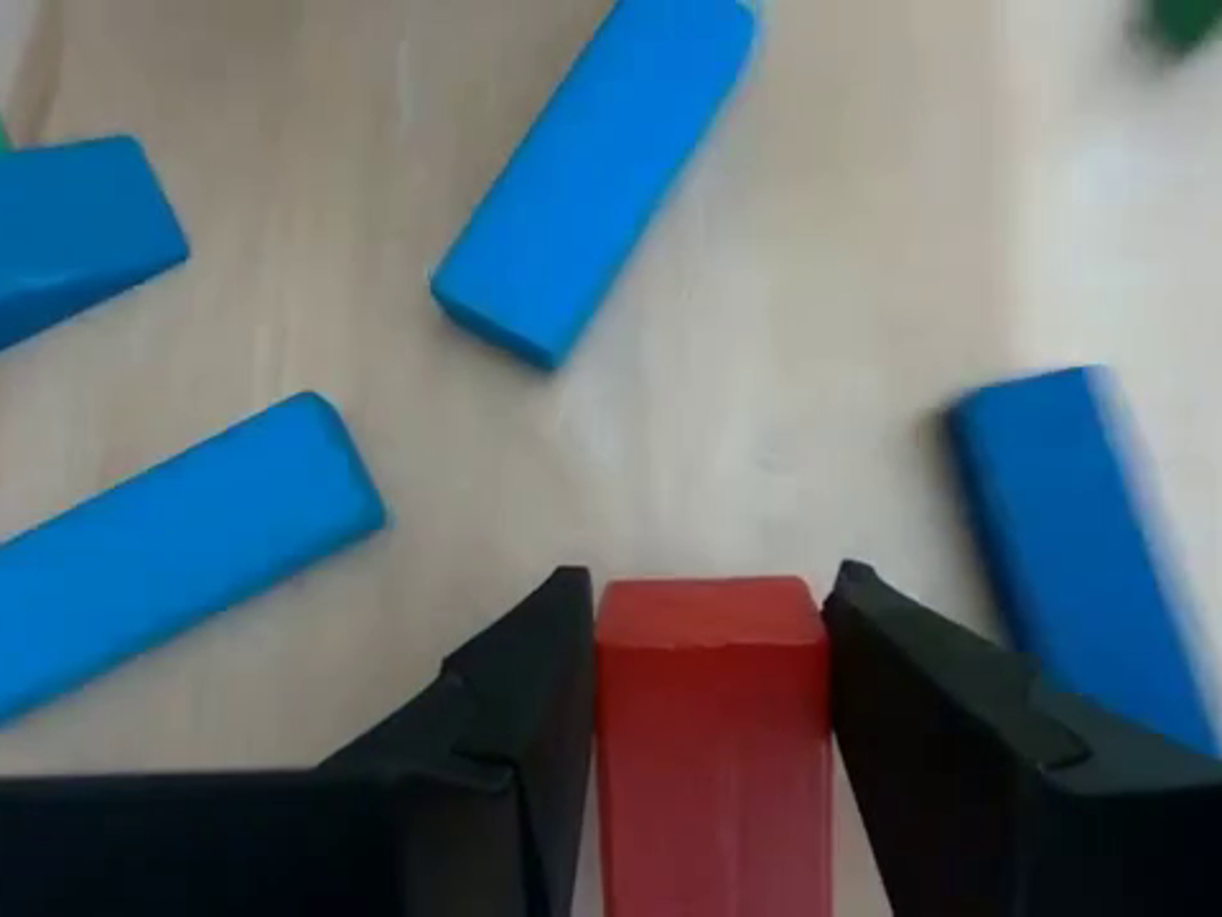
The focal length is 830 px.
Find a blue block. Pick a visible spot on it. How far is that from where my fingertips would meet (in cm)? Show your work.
Where the fingertips would meet: pixel (715, 604), depth ≈ 10.9 cm
Blue block: pixel (212, 526), depth ≈ 13.0 cm
Forward = object depth - fingertip depth = 13.0 - 10.9 = 2.1 cm
Right of the fingertips ≈ -7.8 cm
Down from the fingertips ≈ -0.9 cm
Distance = √(forward² + right² + down²) = √(2.1² + (-7.8)² + (-0.9)²) = 8.1 cm
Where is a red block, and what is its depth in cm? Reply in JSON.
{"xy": [711, 645], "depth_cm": 9.4}
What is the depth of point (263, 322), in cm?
15.2
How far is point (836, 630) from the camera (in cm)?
9.7
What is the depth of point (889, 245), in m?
0.156
